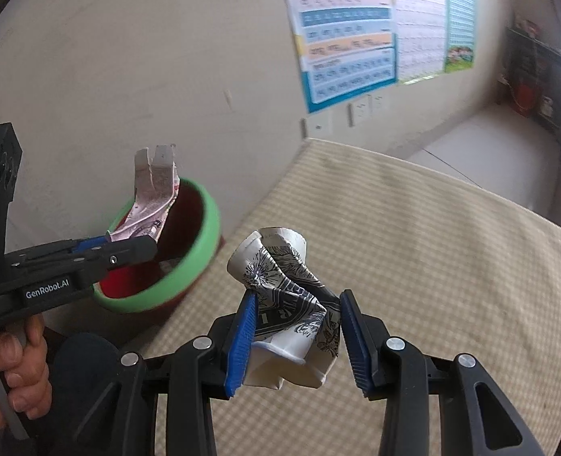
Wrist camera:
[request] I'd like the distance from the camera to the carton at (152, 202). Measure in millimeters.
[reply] I'd estimate 190 mm.
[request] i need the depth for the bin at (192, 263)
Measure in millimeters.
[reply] About 289 mm.
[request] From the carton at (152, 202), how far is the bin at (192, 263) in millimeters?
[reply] About 119 mm.
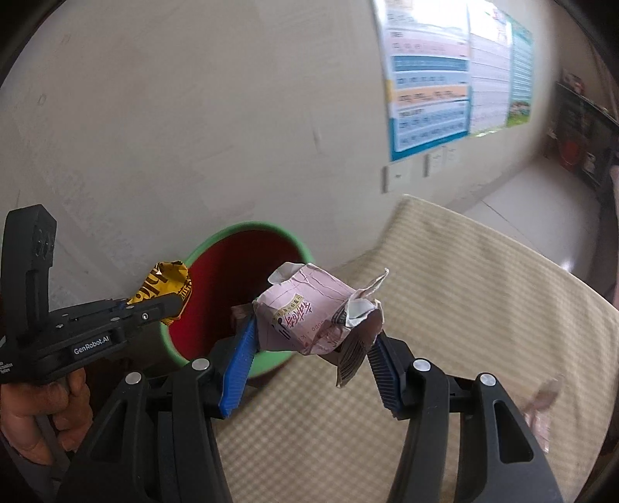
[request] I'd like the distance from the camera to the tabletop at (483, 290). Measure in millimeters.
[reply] I'd estimate 252 mm.
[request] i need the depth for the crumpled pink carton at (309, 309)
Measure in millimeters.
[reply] About 108 mm.
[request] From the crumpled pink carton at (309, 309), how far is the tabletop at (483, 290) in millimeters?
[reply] About 271 mm.
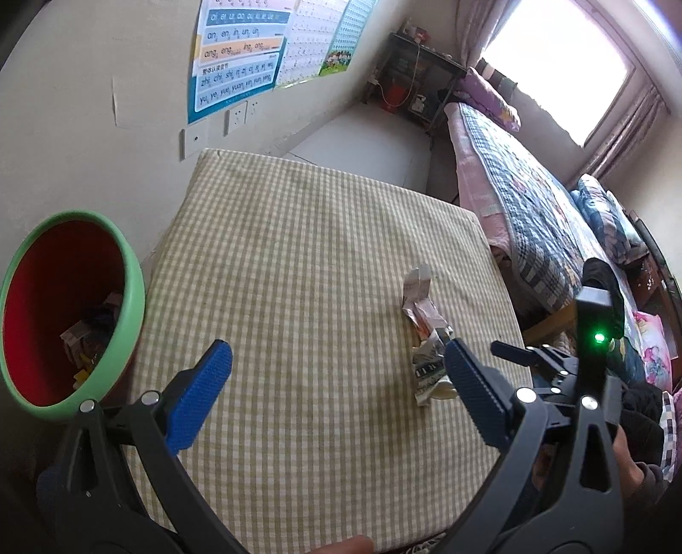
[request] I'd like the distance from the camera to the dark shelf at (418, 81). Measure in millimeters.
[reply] I'd estimate 1837 mm.
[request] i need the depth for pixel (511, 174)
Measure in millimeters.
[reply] About 744 mm.
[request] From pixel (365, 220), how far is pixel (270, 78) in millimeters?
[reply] About 667 mm.
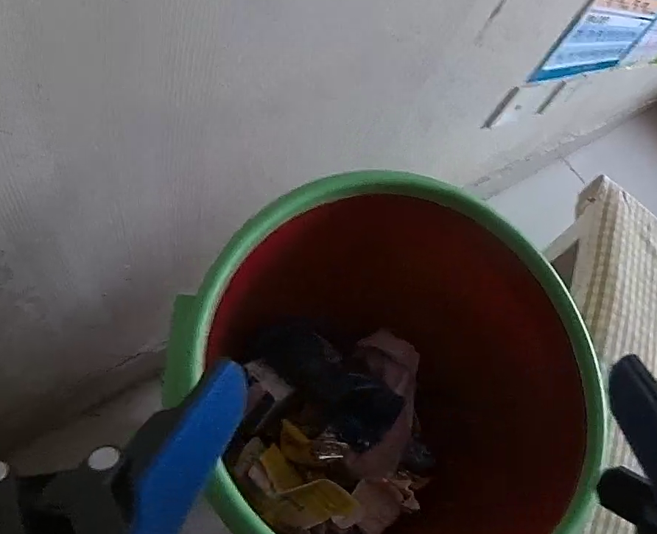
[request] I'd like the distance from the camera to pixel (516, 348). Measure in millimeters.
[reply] I'd estimate 305 mm.
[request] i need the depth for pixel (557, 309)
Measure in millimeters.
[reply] About 267 mm.
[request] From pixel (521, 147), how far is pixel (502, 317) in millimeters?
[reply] About 660 mm.
